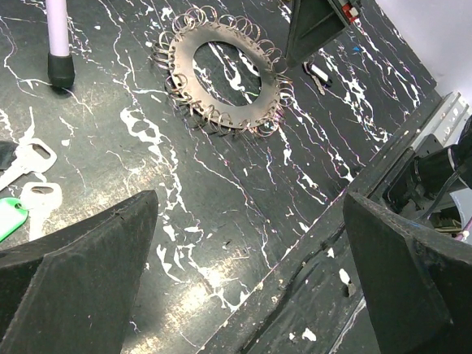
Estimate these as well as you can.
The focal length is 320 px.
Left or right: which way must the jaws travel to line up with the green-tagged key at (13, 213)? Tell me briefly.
For the green-tagged key at (13, 213), it's left.
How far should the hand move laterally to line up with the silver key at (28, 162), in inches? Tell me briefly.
About 6.6 inches to the left.
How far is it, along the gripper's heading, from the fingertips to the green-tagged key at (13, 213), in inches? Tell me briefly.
1.2 inches ahead.
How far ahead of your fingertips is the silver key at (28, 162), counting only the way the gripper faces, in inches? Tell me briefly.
2.7 inches ahead.
